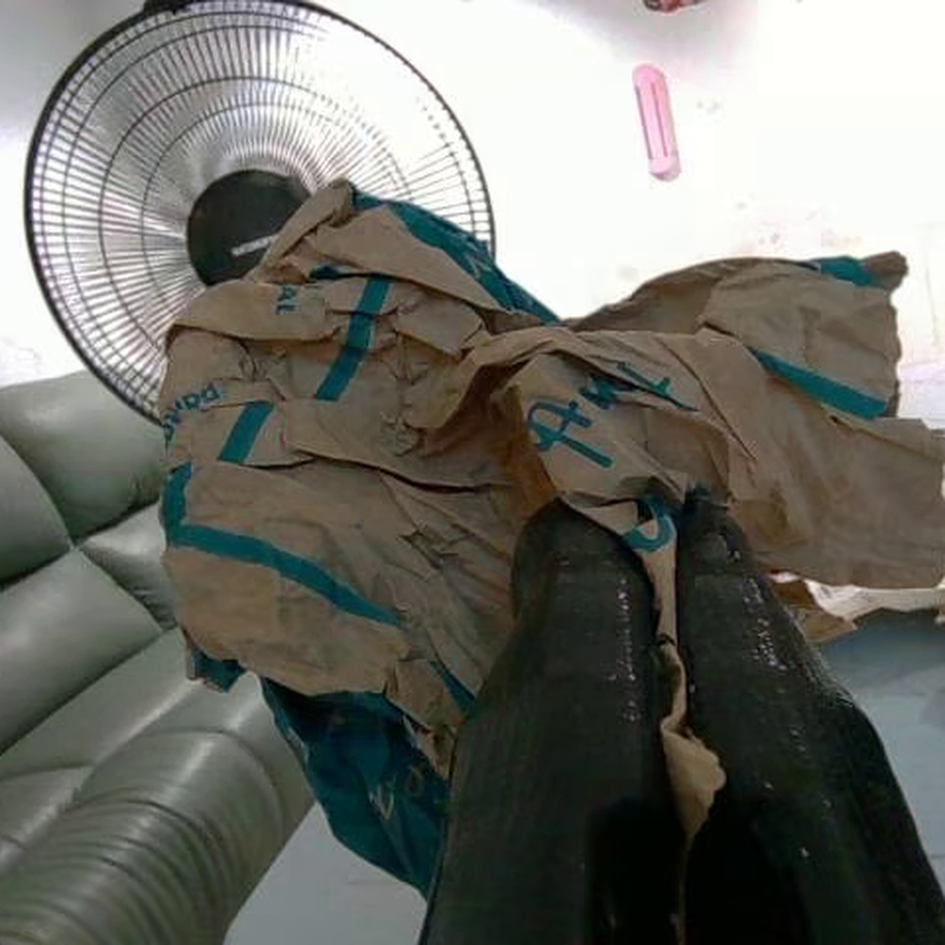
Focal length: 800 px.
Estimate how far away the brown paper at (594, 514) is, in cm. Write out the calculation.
Real size: about 12.0 cm
Opposite edges: (170, 438), (939, 576)
Size in the image = sqrt((939 - 170)^2 + (576 - 438)^2) = 781 px
Depth = focal length * real size / size in the image = 800 * 12.0 / 781 = 12.3 cm
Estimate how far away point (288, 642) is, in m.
0.101
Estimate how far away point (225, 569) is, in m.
0.107
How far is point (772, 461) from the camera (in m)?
0.114
